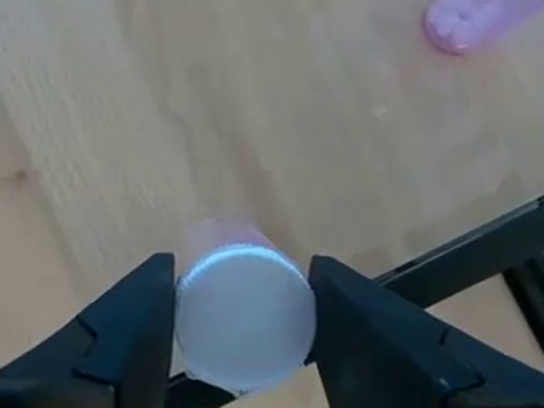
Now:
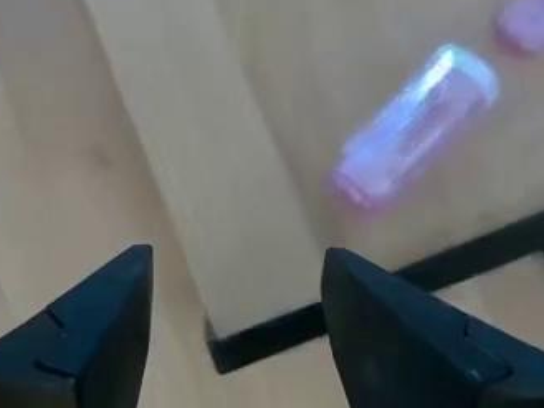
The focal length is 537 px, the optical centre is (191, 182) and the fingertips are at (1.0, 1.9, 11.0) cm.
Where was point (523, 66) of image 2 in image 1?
[454, 66]
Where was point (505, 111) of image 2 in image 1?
[436, 115]
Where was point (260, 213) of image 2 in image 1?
[173, 237]
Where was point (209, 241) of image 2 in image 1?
[110, 266]
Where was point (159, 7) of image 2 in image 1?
[50, 9]
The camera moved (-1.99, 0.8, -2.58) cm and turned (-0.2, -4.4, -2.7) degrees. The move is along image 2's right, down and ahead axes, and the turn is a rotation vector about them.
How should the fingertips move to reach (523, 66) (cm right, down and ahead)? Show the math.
Match in image 1: (454, 66)
Lens distortion: small, but the shift is too small to rely on once the turn is undone
Depth ≈ 20.8 cm
Right of the camera = (x − centre x) × depth ÷ focal length = (523 − 191) × 20.8 ÷ 537 = 12.9 cm
Down from the camera = (y − centre y) × depth ÷ focal length = (66 − 182) × 20.8 ÷ 537 = -4.5 cm
From the fingertips = (right, down, depth) − fingertips = (12.9, -4.5, 20.8) − (1.0, 1.9, 11.0) = (11.9, -6.4, 9.8) cm
Would closing now pinch that exact spot? no
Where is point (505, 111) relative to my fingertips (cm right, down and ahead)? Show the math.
Match in image 1: (436, 115)
Lens distortion: small
With the camera's turn undone = (436, 115) rotated by (0.2, 4.4, 2.7) degrees = (491, 123)
Parallax in x = 491 − 505 = -14 px
Pixels from centre = 491 − 191 = 300 px
Depth = (focal length × move right − pixels from centre × move ahead) ÷ parallax = (537 × (-1.99) − 300 × (-2.58)) ÷ (-14) = (-1068.63 − (-774)) ÷ (-14) = -294.63 ÷ (-14) = 21.0 cm
Right of the camera = (x − centre x) × depth ÷ focal length = (505 − 191) × 21.0 ÷ 537 = 12.3 cm
Down from the camera = (y − centre y) × depth ÷ focal length = (111 − 182) × 21.0 ÷ 537 = -2.8 cm
From the fingertips = (right, down, depth) − fingertips = (12.3, -2.8, 21.0) − (1.0, 1.9, 11.0) = (11.3, -4.7, 10.0) cm
Would closing now pinch that exact spot? no
